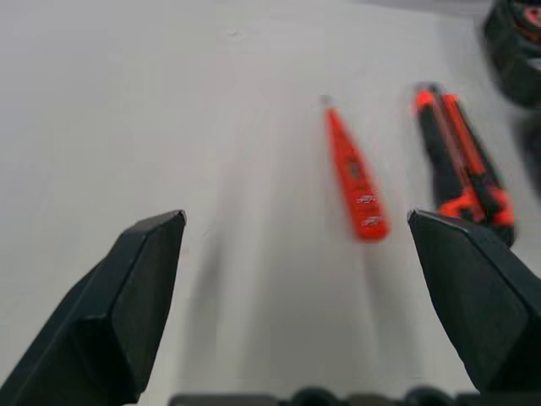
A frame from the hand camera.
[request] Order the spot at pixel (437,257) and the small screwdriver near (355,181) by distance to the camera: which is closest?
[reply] the spot at pixel (437,257)
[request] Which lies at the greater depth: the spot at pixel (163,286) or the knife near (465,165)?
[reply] the knife near (465,165)
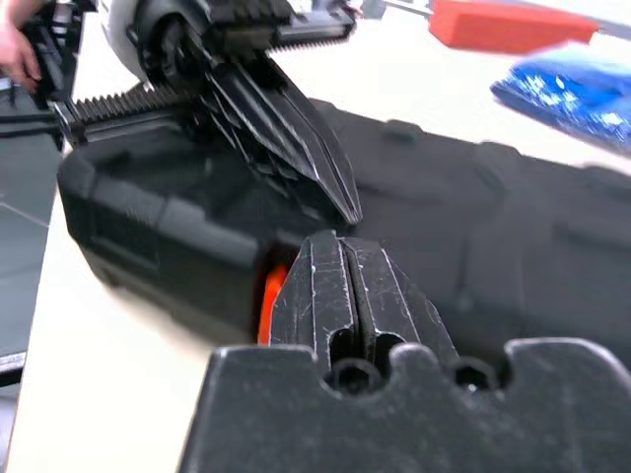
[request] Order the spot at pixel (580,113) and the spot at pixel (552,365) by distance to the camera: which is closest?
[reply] the spot at pixel (552,365)
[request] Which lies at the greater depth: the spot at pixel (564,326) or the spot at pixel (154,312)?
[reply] the spot at pixel (154,312)
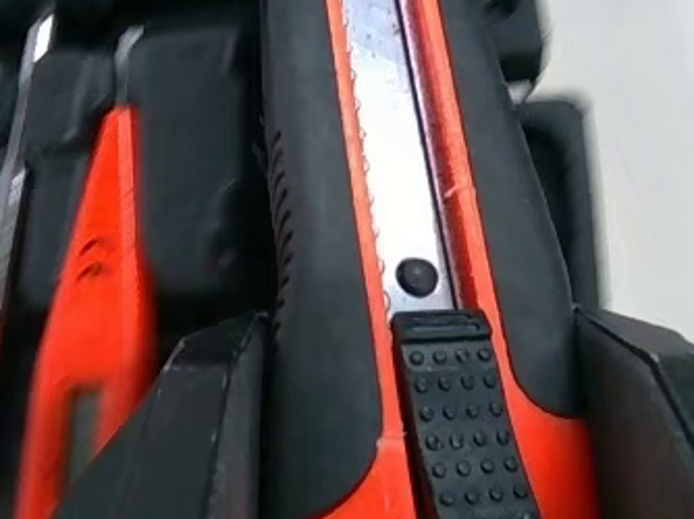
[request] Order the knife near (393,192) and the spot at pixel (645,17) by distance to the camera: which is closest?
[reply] the knife near (393,192)
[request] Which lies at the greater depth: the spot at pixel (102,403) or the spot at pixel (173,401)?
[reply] the spot at pixel (102,403)
